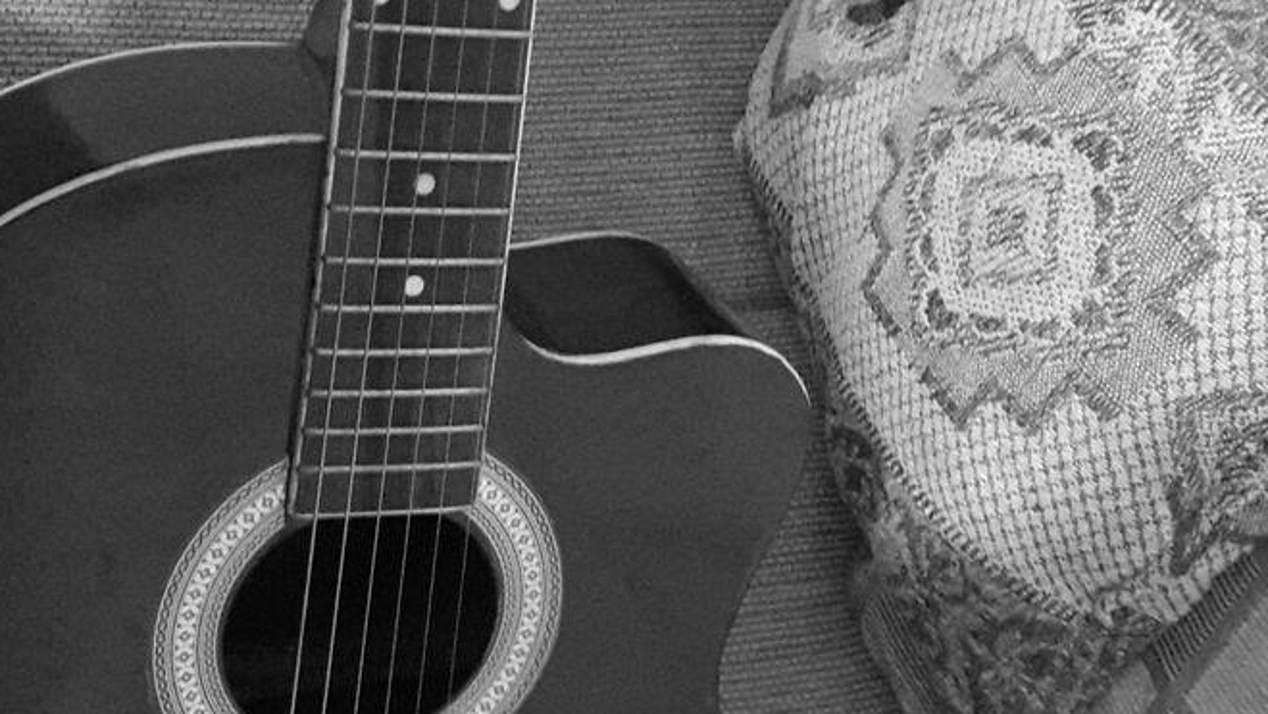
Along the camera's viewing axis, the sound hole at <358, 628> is 108.7 cm out.
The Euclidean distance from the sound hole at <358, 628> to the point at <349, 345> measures 10.7 cm.
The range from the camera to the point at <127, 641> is 104.6 cm.
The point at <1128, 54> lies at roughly 110.0 cm from the camera.
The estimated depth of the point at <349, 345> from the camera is 104.1 cm.
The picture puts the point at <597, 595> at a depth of 111.0 cm.
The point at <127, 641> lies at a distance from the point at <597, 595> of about 16.6 cm.
